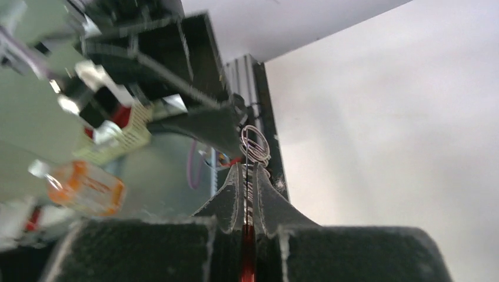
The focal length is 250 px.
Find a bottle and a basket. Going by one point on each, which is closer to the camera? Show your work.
Bottle: at (85, 189), depth ≈ 56.1 cm
Basket: at (134, 138), depth ≈ 70.2 cm
Compare the depths: 56.1 < 70.2
Answer: bottle
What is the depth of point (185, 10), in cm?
63.9
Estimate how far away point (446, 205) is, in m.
0.366
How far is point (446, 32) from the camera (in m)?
0.515
